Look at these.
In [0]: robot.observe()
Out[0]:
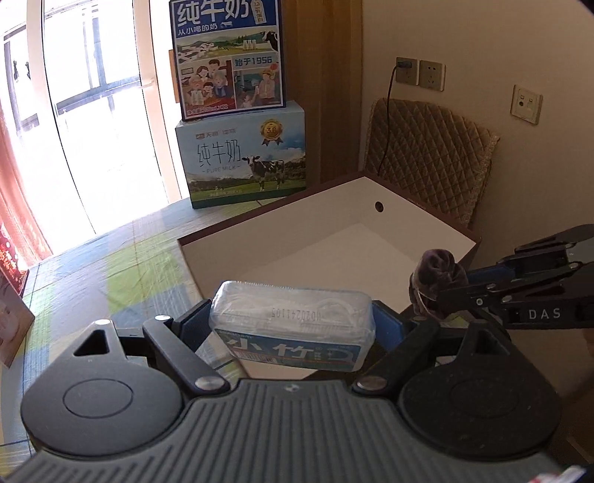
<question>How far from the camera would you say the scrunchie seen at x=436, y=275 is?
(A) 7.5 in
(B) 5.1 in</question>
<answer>A</answer>
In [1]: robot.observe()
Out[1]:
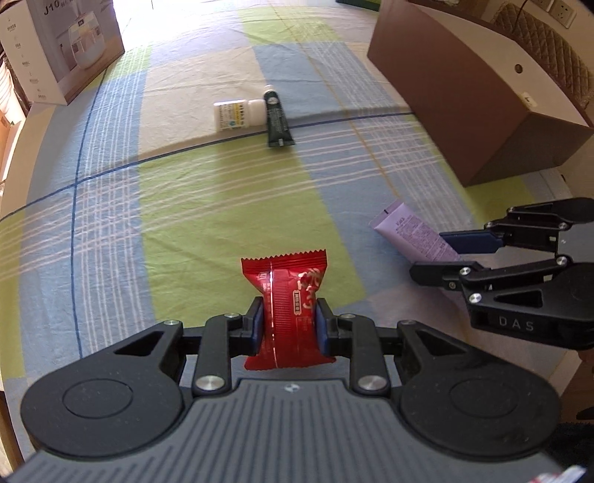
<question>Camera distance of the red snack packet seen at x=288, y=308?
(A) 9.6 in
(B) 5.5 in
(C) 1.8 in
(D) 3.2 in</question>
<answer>B</answer>
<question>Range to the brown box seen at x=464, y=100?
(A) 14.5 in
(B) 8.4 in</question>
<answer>B</answer>
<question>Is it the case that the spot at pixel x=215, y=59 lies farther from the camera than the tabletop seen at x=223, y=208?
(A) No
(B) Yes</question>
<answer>B</answer>
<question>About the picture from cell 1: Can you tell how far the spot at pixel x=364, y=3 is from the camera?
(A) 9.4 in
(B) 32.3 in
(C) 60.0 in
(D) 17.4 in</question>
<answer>D</answer>
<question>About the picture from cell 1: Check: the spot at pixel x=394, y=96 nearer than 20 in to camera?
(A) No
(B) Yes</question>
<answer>B</answer>
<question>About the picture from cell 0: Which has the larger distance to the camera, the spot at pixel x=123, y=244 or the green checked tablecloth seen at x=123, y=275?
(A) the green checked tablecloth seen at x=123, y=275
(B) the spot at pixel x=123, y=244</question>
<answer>B</answer>
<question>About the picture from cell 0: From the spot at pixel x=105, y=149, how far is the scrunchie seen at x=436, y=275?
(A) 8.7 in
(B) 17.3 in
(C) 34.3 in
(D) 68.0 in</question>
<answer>D</answer>
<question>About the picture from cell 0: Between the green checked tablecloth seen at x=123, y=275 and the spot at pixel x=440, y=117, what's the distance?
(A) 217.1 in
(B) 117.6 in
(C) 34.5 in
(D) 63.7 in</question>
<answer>C</answer>
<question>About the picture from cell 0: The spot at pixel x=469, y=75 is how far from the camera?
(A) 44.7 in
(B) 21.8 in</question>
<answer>B</answer>
